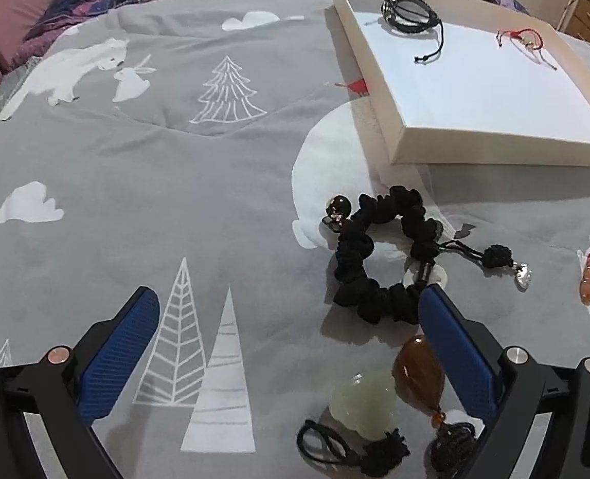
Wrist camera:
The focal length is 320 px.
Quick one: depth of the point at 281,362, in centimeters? around 14.2cm
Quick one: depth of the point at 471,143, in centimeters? around 16.6cm
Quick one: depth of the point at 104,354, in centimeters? around 7.2cm
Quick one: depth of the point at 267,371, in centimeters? around 13.9cm
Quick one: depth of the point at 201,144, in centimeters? around 19.2cm
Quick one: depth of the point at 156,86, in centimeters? around 21.8cm
